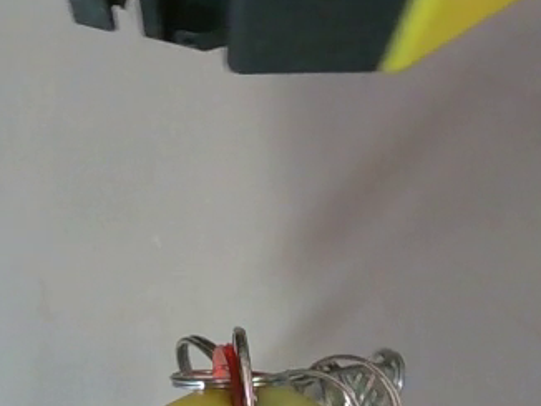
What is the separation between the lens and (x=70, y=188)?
0.374 metres

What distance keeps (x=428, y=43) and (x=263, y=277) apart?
0.270m

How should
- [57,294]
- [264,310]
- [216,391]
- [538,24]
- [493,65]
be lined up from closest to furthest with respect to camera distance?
[216,391] < [57,294] < [264,310] < [493,65] < [538,24]

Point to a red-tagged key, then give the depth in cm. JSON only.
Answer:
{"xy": [236, 377], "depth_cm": 9.0}

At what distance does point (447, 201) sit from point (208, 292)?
186 millimetres

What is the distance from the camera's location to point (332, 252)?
1.329 ft

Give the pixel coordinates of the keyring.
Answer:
(359, 377)

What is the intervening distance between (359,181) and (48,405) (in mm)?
239

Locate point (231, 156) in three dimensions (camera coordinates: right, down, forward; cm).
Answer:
(-2.5, -3.0, 42.0)

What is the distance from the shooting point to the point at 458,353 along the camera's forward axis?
0.395m

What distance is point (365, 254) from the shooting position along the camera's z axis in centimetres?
41.2

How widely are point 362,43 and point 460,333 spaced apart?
313 millimetres

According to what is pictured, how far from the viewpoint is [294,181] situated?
42.5 cm

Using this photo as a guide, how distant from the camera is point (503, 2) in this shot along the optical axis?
125mm

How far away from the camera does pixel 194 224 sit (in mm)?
387

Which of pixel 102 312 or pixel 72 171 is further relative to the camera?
pixel 72 171

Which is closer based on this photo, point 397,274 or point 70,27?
point 397,274

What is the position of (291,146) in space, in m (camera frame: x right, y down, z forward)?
(0.013, -0.038, 0.439)

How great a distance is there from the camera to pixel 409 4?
114mm
